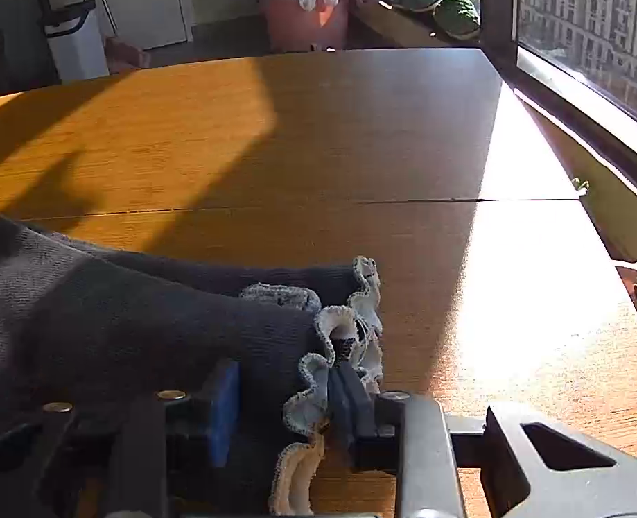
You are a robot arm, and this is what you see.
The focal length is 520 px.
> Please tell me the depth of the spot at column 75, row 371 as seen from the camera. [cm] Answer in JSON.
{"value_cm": 18.9}
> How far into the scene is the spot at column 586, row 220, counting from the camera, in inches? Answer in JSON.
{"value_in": 10.6}
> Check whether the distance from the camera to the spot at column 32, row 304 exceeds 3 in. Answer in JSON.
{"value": true}
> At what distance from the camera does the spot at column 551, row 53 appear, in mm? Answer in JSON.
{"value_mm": 1197}
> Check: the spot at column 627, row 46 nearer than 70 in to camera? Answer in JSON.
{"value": true}
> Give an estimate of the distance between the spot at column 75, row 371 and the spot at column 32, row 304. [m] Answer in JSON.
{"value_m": 0.050}
